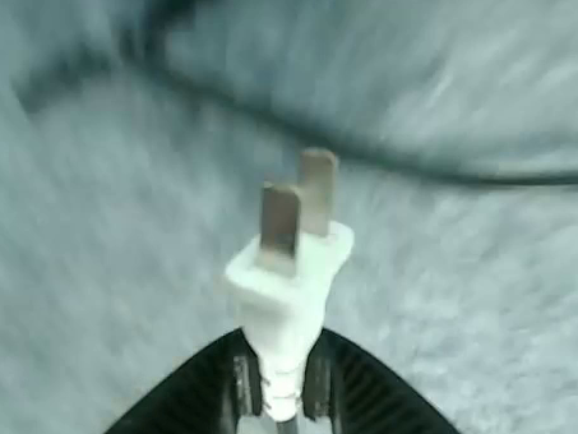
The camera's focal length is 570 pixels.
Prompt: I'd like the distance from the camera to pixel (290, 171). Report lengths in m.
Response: 0.143 m.

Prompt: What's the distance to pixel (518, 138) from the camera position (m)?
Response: Estimated at 0.140 m.

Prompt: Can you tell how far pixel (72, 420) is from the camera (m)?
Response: Maybe 0.169 m.

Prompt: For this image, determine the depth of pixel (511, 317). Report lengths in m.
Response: 0.157 m.

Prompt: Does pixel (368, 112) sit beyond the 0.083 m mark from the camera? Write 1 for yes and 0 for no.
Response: 1

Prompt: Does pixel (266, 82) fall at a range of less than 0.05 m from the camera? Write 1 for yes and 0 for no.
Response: 0

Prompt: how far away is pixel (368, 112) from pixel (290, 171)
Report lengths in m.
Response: My estimate is 0.024 m.

